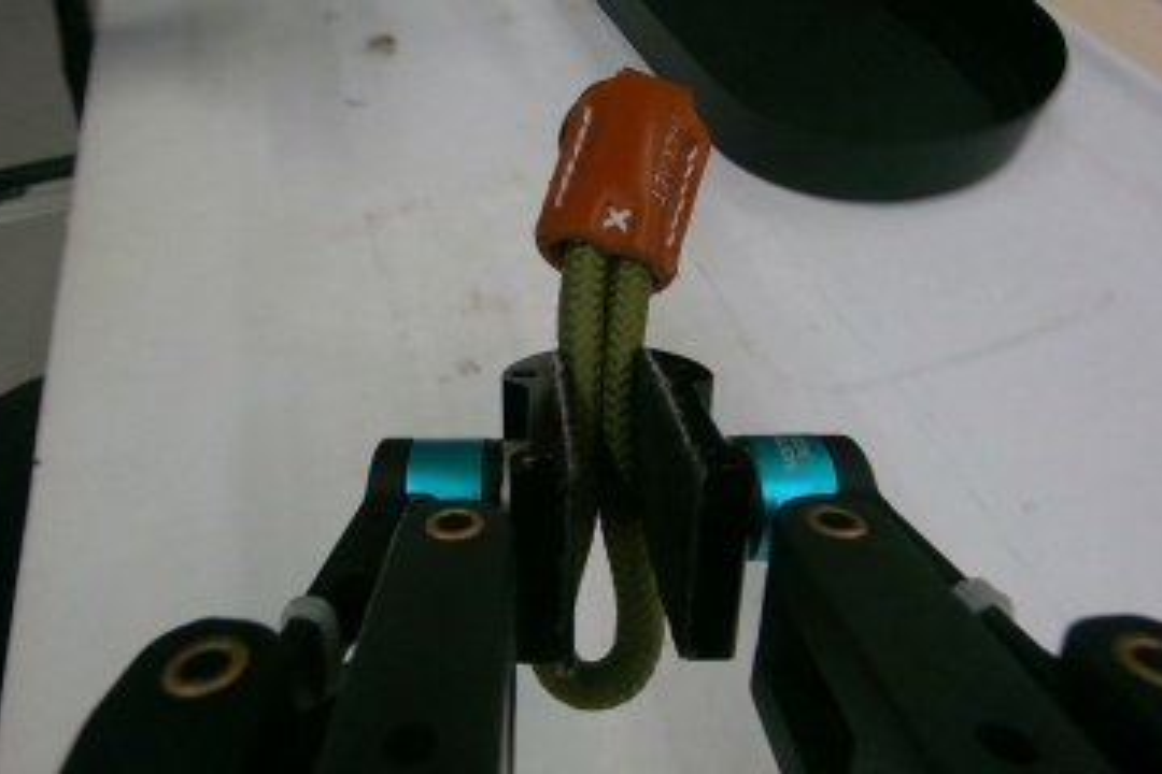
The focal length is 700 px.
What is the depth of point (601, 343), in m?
0.094
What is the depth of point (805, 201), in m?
0.293
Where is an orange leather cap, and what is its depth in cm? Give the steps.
Position in the image: (624, 182)
Edge pixels: (560, 159), (695, 194)
Size in the image = √((695 − 560)² + (194 − 159)²) = 139 px
Actual size ≈ 2.0 cm
Distance = focal length × actual size / size in the image = 700 × 2.0 / 139 = 10.1 cm
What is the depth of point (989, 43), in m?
0.330
